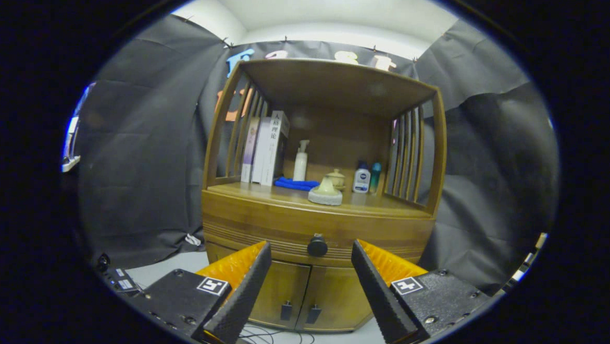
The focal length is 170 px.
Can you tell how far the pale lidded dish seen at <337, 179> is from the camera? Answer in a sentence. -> That's 642 millimetres.
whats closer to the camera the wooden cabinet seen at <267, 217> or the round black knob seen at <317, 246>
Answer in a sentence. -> The round black knob is nearer the lens.
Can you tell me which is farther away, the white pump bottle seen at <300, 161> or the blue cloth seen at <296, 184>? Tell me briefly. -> Probably the white pump bottle.
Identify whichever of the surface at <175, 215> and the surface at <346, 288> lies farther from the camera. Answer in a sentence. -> The more distant is the surface at <175, 215>.
